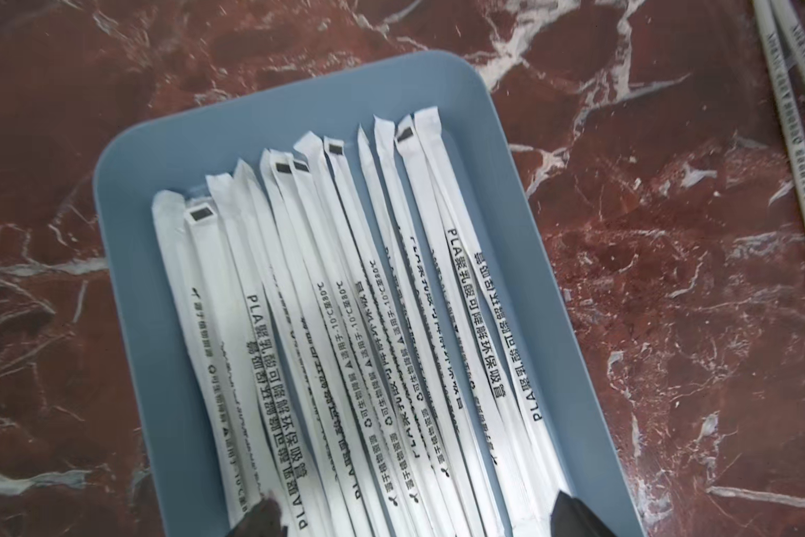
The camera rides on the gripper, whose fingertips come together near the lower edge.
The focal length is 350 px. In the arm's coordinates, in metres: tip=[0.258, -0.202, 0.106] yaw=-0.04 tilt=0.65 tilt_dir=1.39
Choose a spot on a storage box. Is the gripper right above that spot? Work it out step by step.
Storage box: pixel (133, 284)
Where the gripper would land: (401, 451)
Error right in the picture ≈ -0.121 m
Error up in the picture ≈ 0.073 m
Picture right, in the arm's axes = (cos(yaw), sin(yaw)) = (cos(-0.04), sin(-0.04)) = (0.999, -0.040)
Picture up, in the arm's axes = (-sin(yaw), cos(yaw)) = (0.040, 0.999)
Move = error right × picture right + error up × picture up = -0.121 × (0.999, -0.040) + 0.073 × (0.040, 0.999) = (-0.118, 0.078) m
New position = tip + move = (0.258, -0.202) + (-0.118, 0.078) = (0.140, -0.124) m
Length of the move = √((-0.118)² + 0.078²) = 0.141 m
Lined up (within 0.02 m)? 0.141 ≥ 0.02, so no
